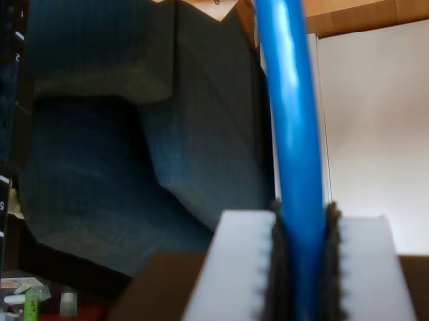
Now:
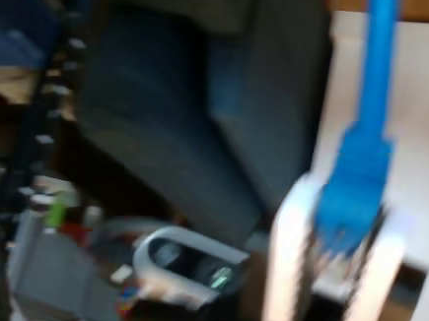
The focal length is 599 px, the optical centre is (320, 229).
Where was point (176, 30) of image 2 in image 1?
[104, 111]
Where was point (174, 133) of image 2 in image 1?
[129, 215]
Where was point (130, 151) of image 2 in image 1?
[89, 245]
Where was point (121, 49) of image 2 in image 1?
[54, 147]
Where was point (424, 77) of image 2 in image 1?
[361, 86]
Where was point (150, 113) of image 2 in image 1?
[100, 203]
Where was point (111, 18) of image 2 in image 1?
[36, 117]
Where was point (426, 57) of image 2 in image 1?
[358, 66]
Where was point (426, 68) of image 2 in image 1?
[361, 77]
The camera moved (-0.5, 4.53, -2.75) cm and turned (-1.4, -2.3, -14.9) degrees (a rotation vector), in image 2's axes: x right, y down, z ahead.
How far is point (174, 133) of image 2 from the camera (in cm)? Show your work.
Match in image 1: (129, 215)
Lens distortion: small
Without the rotation = (129, 215) rotated by (1.4, 2.3, 14.9) degrees = (166, 156)
Parallax in y = 156 − 133 = 23 px
Pixels from centre = 156 − 229 = -73 px
Depth = (focal length × move down − pixels from centre × move ahead) / parallax = (599 × 4.53 − (-73) × (-2.75)) / 23 = (2713.47 − 200.75) / 23 = 2512.72 / 23 = 109.2 cm
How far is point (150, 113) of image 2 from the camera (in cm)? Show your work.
Match in image 1: (100, 203)
Lens distortion: small
Without the rotation = (100, 203) rotated by (1.4, 2.3, 14.9) degrees = (142, 137)
Parallax in y = 137 − 113 = 24 px
Pixels from centre = 137 − 229 = -92 px
Depth = (focal length × move down − pixels from centre × move ahead) / parallax = (599 × 4.53 − (-92) × (-2.75)) / 24 = (2713.47 − 253) / 24 = 2460.47 / 24 = 102.5 cm
